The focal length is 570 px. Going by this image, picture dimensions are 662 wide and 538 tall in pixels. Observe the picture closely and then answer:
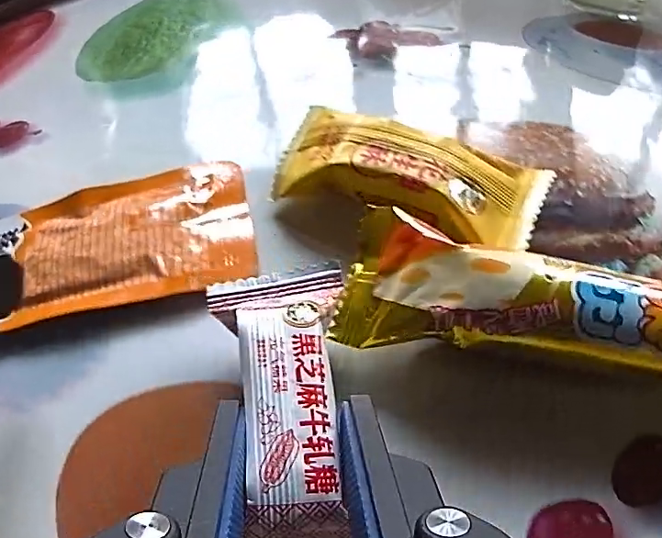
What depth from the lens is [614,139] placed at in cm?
18.1

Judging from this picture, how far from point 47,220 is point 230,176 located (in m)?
0.065

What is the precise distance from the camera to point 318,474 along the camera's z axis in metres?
0.101

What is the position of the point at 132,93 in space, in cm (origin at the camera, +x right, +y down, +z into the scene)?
(-8.4, -7.6, 22.3)

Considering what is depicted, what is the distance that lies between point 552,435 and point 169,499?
0.089 meters

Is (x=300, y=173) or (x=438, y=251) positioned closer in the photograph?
(x=438, y=251)

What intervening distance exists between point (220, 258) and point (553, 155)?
0.374 feet

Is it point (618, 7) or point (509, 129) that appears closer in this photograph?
point (509, 129)

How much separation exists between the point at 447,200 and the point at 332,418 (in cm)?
6.9

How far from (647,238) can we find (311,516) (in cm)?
12.8

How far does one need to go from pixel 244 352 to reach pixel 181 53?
0.171 m

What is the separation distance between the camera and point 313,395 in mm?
114

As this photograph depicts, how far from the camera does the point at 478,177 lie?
0.508 feet

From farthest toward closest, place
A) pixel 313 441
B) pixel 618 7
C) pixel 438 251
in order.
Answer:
pixel 618 7
pixel 438 251
pixel 313 441

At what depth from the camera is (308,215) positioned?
17.1 cm

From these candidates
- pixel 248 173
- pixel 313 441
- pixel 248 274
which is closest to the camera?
pixel 313 441

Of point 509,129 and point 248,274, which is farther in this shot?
point 509,129

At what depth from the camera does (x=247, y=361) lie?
0.120 m

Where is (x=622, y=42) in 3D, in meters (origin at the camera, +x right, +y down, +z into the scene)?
(0.135, -0.102, 0.218)

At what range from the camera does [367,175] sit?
156 mm

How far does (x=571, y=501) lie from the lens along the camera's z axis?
0.373 ft

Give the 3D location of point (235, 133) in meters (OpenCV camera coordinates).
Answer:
(-0.034, -0.049, 0.199)

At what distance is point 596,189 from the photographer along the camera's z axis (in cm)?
16.7
